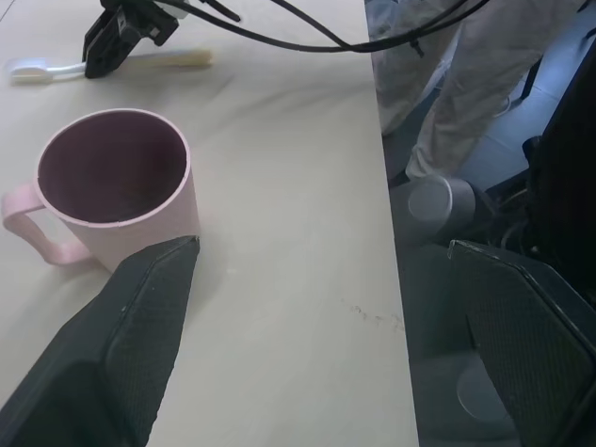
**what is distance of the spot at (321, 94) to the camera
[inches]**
I'd estimate 15.0in.

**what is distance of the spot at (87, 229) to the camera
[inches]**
I'd estimate 7.6in.

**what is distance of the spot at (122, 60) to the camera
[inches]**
I'd estimate 14.1in.

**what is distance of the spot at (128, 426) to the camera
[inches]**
I'd estimate 2.5in.

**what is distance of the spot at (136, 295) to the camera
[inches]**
I'd estimate 2.6in.

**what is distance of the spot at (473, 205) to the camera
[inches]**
I'd estimate 18.9in.

